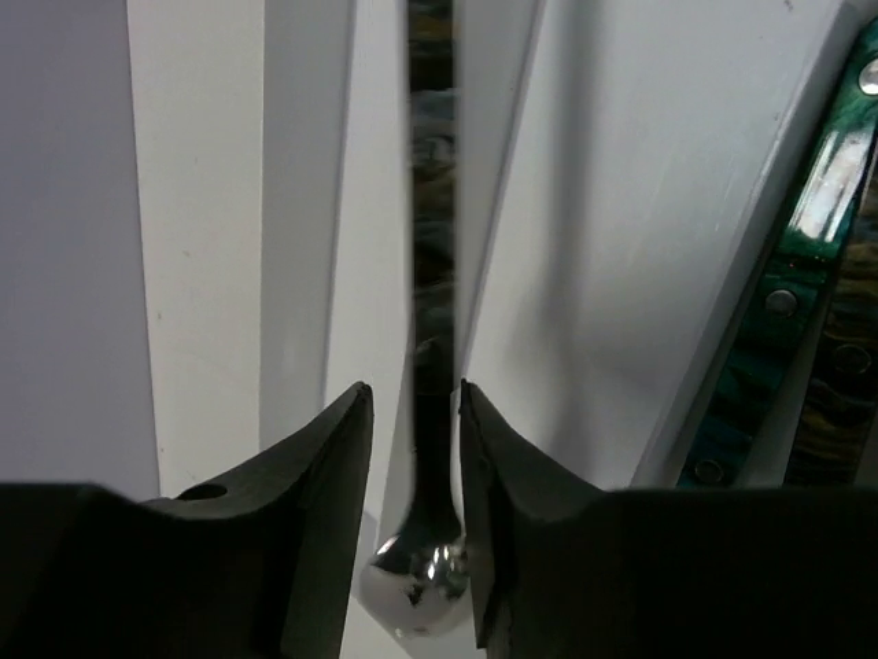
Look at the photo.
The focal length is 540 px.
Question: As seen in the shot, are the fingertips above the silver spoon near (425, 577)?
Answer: Yes

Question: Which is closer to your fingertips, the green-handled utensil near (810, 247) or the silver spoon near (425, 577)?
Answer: The silver spoon

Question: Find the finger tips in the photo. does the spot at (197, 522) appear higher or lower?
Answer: Lower

